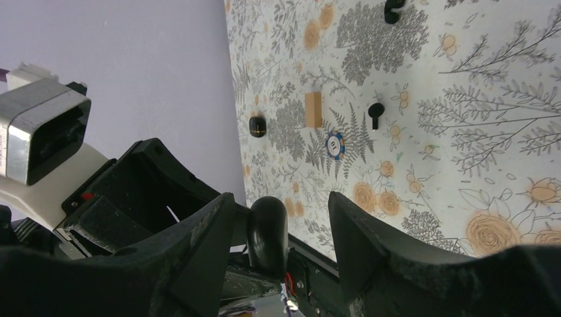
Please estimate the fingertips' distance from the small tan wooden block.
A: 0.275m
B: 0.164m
A
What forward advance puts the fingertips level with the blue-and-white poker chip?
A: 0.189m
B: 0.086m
A
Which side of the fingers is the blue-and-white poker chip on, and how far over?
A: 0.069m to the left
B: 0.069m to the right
B
